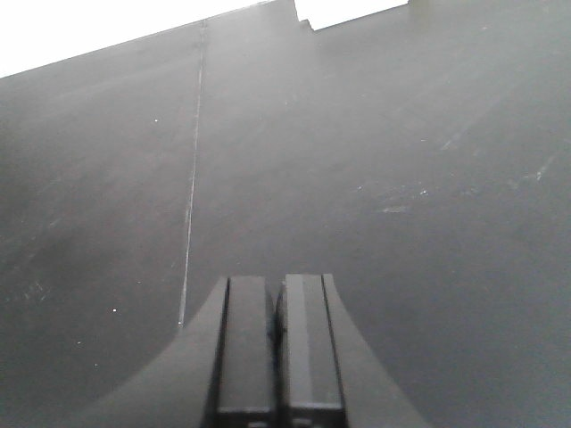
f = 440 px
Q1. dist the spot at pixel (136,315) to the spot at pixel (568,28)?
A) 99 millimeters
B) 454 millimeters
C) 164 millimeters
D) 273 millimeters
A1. B

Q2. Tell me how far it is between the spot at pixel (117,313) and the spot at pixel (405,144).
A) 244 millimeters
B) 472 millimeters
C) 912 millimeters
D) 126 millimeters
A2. A

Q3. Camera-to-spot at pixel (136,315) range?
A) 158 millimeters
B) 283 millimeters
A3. B

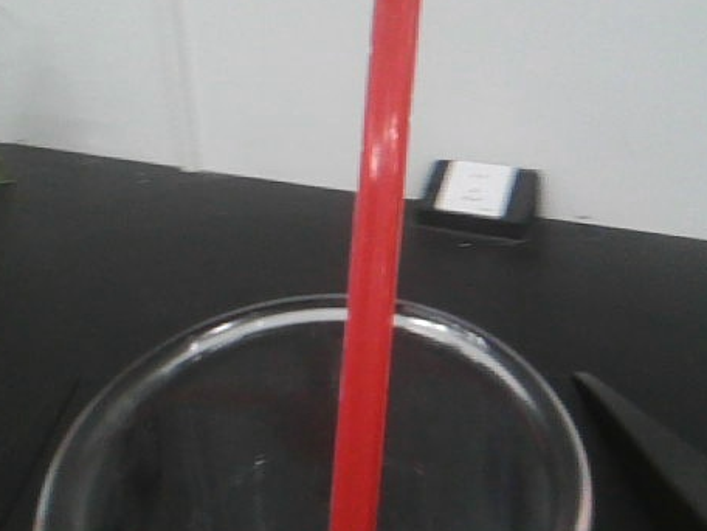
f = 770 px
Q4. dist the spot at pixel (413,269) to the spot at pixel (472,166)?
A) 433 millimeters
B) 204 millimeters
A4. B

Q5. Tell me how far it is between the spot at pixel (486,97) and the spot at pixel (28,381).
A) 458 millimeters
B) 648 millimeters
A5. B

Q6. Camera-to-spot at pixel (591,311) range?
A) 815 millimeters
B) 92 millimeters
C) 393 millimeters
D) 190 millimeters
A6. A

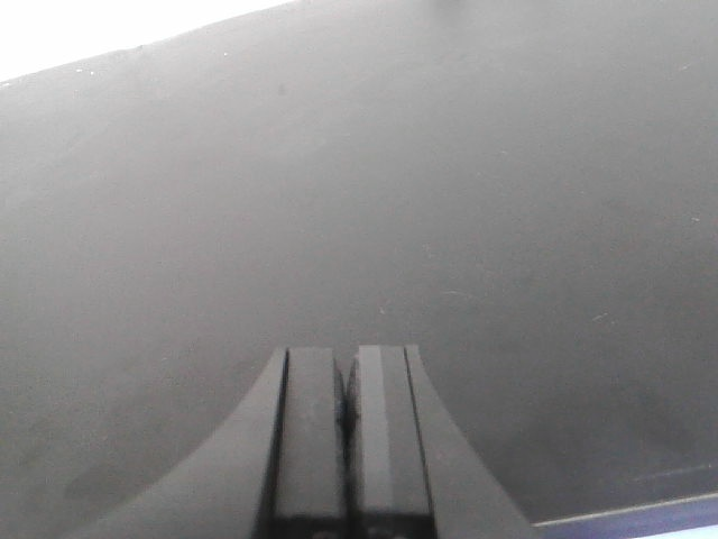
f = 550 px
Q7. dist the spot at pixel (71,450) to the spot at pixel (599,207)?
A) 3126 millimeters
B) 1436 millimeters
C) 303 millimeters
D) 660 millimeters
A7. C

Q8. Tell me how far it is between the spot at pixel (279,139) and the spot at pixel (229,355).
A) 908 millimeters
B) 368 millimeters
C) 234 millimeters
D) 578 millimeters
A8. C

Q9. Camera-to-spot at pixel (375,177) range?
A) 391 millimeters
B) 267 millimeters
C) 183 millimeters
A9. A

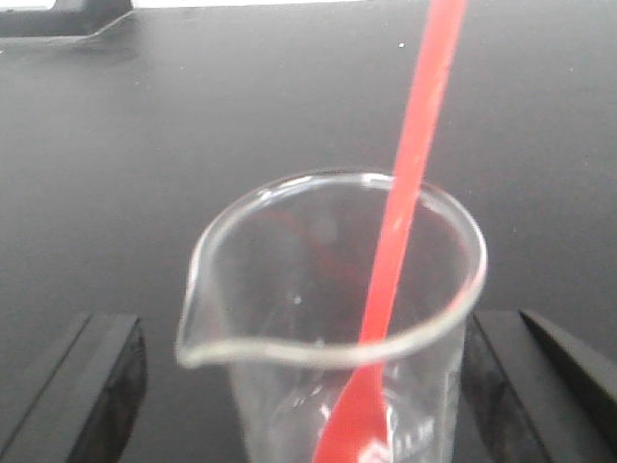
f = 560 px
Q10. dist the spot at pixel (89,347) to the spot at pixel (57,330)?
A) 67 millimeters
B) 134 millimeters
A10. B

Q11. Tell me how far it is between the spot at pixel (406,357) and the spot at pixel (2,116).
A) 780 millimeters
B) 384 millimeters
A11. B

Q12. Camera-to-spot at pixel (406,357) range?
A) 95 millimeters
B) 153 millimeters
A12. A

